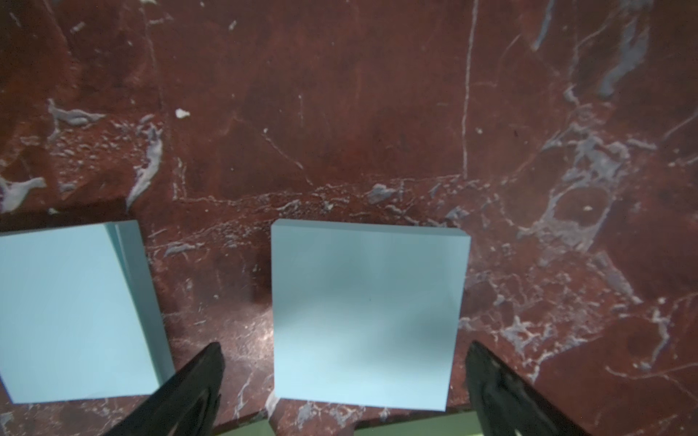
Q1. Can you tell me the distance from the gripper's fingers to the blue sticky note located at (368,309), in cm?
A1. Close to 1.8 centimetres.

